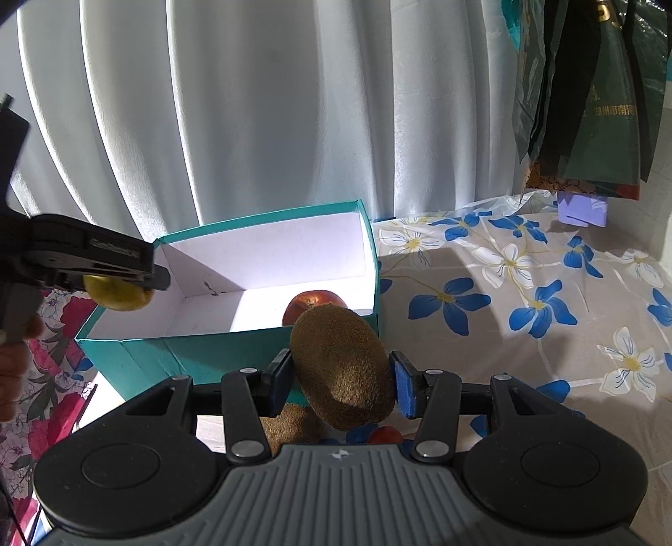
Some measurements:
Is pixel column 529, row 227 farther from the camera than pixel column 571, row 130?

yes

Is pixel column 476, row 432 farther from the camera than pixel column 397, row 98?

no

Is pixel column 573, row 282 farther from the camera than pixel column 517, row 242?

no

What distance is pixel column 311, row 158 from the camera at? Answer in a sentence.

The camera is 0.485 m from pixel column 311, row 158.

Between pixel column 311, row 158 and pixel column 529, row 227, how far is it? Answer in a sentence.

They're about 0.391 m apart.

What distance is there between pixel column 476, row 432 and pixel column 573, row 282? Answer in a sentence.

That's roughly 0.253 m.

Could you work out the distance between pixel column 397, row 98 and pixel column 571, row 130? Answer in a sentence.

I'd say 0.271 m.

